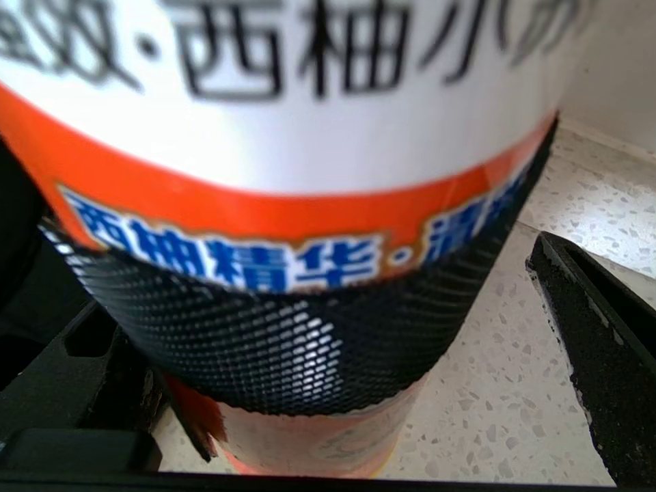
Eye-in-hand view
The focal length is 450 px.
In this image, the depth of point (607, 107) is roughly 160 millimeters.
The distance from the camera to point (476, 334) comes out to 156 millimeters.
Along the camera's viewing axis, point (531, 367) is 152 millimeters out.
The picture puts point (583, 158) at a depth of 163 millimeters.
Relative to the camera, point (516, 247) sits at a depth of 178 millimeters.
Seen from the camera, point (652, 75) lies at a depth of 147 millimeters.
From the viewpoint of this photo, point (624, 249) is 173 millimeters away.
